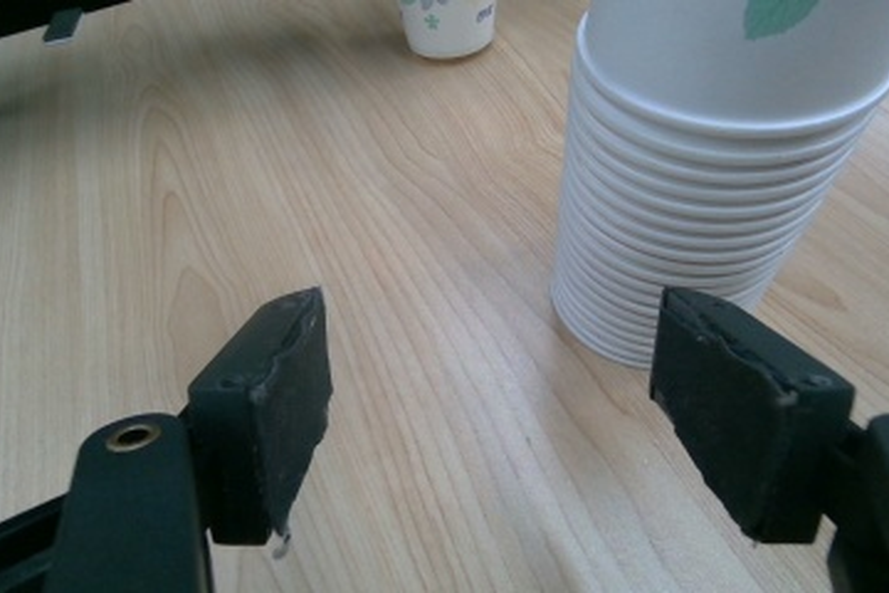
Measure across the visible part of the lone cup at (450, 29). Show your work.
Real span ≈ 5.2 cm
Edge pixels: (403, 29), (492, 29)
Apparent span = 492 − 403 = 89 px
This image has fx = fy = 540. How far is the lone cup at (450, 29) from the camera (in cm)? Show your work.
Depth = focal length × real span ÷ apparent span = 540 × 5.2 ÷ 89 = 31.6 cm
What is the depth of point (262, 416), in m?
0.07
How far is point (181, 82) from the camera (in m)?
0.34
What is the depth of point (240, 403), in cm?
6.6
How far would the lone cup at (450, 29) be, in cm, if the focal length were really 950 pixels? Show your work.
Depth = focal length × real span ÷ apparent span = 950 × 5.2 ÷ 89 = 55.5 cm
